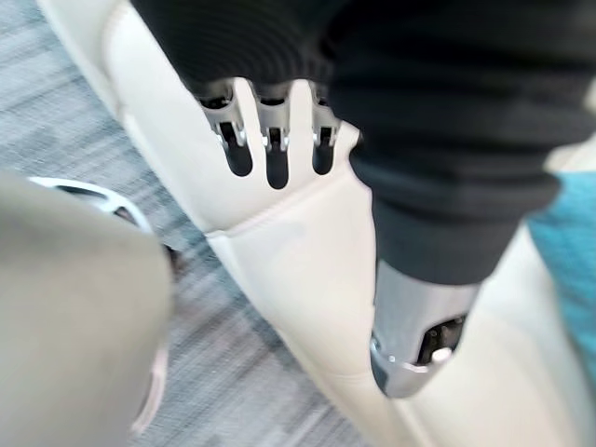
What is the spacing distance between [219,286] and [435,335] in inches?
22.68

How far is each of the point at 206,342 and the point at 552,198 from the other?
0.628 meters

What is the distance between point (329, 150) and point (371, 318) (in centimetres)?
15.2

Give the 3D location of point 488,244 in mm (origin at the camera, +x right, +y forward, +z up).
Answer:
(35, 55, -3)

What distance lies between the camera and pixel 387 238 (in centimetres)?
6.3

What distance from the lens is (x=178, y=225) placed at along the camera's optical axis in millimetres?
573

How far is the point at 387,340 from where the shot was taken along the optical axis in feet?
0.253

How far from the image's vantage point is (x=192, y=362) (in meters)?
0.565

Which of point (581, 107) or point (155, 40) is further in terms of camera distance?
point (155, 40)

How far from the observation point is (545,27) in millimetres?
36

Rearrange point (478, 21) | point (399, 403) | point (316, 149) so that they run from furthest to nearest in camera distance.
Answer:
1. point (399, 403)
2. point (316, 149)
3. point (478, 21)

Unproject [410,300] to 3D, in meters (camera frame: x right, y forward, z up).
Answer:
(0.024, 0.066, -0.016)

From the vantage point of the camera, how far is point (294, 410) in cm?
64.2

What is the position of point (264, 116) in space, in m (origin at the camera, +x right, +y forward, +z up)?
(-0.022, 0.143, 0.058)

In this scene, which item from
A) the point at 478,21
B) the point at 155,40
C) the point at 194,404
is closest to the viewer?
the point at 478,21

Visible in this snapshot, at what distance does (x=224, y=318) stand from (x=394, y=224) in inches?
23.54

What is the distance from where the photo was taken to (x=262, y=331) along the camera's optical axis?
623 millimetres

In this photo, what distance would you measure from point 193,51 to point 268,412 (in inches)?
27.82

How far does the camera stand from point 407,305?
67mm

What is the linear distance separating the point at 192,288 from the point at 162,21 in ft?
1.894

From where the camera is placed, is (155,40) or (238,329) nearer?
(155,40)

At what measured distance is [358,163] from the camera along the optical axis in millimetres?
60

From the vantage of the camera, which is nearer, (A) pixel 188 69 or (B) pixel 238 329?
(A) pixel 188 69
